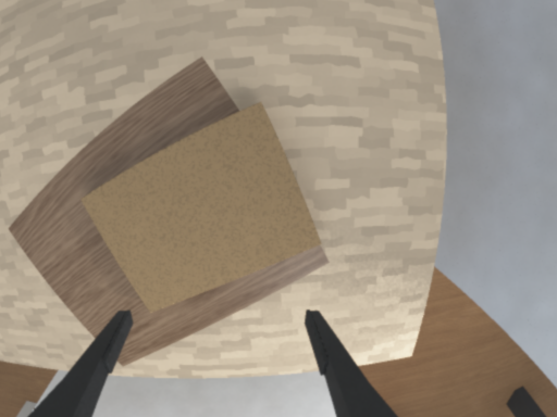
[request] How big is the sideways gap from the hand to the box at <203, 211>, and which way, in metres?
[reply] Left 0.019 metres.
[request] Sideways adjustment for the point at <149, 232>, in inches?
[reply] Left 2.9 inches.
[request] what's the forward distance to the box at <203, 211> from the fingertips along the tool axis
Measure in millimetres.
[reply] Around 140 millimetres.
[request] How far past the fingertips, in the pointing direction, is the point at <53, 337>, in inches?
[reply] Around 6.6 inches.
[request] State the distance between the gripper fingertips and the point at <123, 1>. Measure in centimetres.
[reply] Around 31.8 centimetres.
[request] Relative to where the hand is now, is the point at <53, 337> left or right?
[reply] Left.
